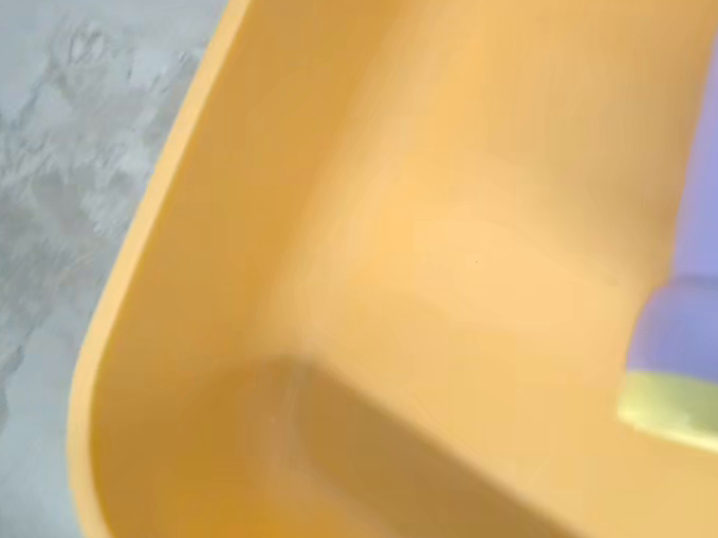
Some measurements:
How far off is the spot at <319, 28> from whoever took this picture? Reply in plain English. Around 222 millimetres.
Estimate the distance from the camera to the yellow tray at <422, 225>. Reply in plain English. Roughly 242 millimetres from the viewpoint.
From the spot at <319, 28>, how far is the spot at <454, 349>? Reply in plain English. The distance is about 102 millimetres.
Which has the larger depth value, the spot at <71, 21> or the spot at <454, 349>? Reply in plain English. The spot at <71, 21>.
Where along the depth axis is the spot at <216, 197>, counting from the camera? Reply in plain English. The camera is 216 millimetres from the spot at <216, 197>.
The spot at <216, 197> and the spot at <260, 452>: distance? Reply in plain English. The distance is about 84 millimetres.
